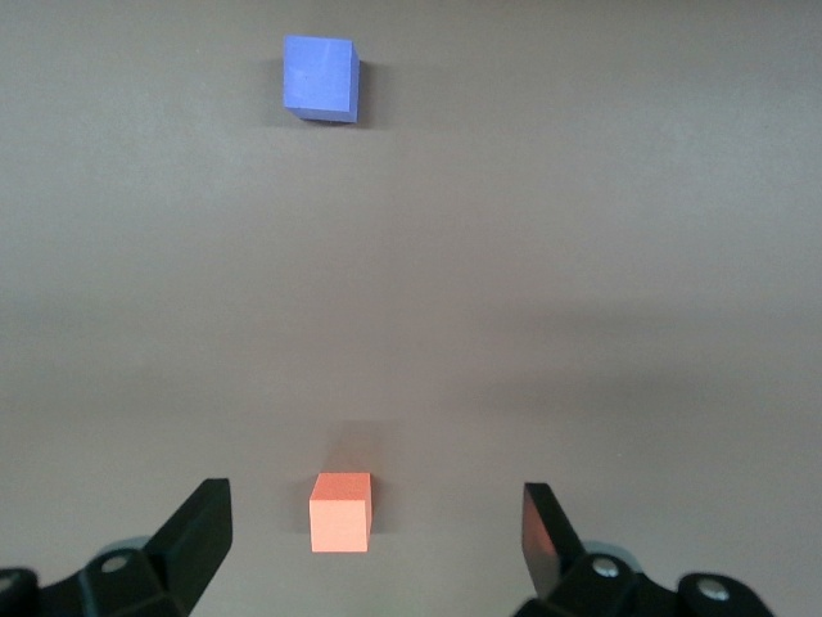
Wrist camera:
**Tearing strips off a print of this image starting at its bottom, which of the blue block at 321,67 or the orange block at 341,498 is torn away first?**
The orange block

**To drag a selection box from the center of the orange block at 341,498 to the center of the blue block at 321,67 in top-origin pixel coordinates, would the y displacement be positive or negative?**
Negative

